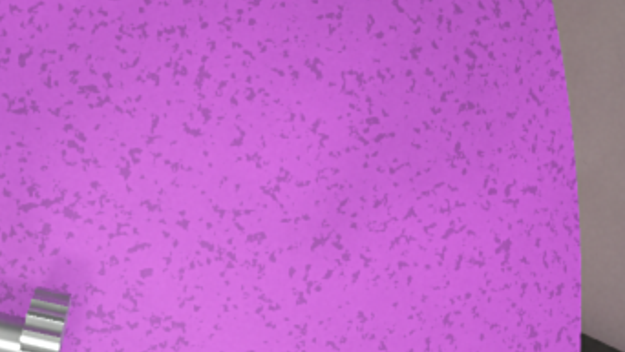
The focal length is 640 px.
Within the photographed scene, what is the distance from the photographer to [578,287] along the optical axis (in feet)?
0.887

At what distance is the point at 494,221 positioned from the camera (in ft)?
0.835

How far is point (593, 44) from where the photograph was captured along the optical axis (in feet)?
1.689

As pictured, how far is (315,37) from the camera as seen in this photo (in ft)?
0.750

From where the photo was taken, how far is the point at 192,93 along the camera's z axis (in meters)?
0.217
